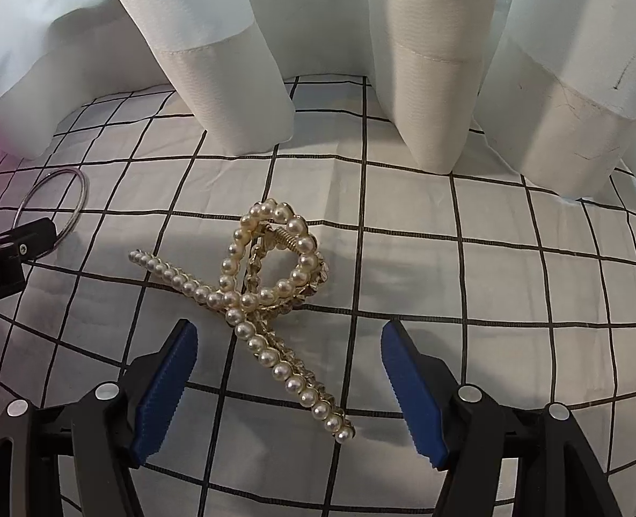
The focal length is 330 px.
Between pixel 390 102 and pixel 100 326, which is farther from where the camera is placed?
pixel 390 102

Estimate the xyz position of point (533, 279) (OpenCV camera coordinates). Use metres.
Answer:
(0.105, 0.011, 0.135)

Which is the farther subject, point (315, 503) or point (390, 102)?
point (390, 102)

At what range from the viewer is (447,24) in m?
0.09

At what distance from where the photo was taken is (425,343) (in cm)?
12.6

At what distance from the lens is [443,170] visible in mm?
160

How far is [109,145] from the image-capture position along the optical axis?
0.613ft

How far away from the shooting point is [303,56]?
0.20m

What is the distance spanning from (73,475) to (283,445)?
0.342 ft

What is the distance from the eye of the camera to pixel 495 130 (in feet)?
0.53

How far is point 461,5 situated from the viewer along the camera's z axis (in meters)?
0.08

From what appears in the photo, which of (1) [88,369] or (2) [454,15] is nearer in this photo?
(2) [454,15]

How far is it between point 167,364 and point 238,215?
0.284 ft

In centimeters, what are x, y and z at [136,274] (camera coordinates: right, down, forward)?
(-8.7, 0.8, 14.2)

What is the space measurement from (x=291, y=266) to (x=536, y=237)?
127 millimetres

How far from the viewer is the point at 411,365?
92 mm

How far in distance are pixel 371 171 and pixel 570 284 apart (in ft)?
0.40

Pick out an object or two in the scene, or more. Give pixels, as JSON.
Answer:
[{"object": "bangle", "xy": [55, 204]}]
